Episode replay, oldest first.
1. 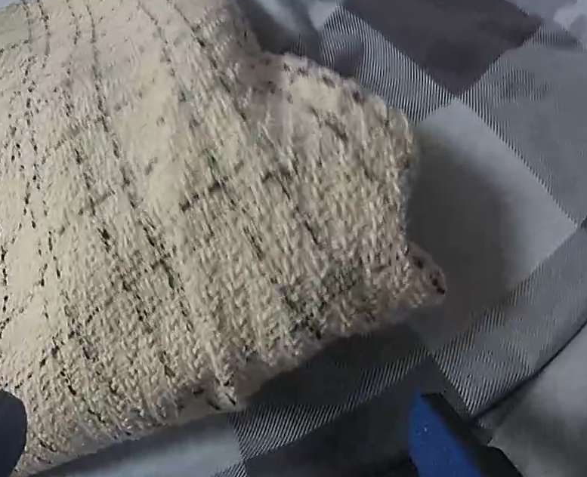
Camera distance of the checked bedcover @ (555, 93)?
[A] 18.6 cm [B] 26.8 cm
[A]
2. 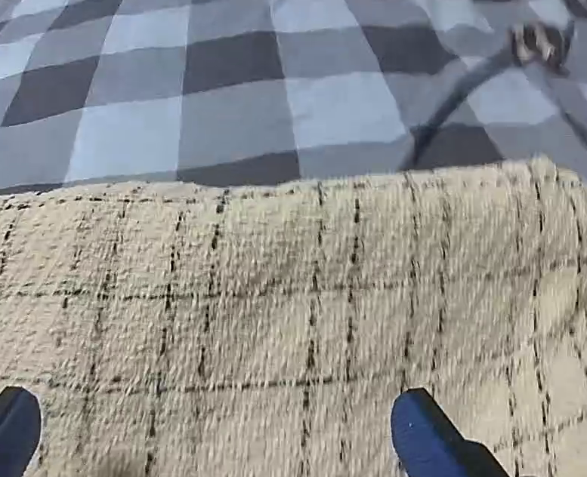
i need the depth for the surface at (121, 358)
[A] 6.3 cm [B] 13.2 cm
[B]
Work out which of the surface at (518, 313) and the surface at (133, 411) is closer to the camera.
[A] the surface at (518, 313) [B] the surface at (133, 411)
[B]
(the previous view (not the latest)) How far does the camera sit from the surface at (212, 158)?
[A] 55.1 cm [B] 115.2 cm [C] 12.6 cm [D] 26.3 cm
[C]
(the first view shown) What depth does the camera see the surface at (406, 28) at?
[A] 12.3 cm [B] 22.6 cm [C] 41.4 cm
[B]
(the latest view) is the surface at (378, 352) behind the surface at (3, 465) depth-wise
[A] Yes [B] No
[A]
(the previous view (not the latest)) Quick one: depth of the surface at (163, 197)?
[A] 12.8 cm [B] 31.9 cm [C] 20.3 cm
[A]
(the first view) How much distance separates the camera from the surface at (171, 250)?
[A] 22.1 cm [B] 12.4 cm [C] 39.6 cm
[B]
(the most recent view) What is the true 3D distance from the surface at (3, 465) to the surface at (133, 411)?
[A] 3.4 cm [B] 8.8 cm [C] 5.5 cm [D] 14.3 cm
[C]
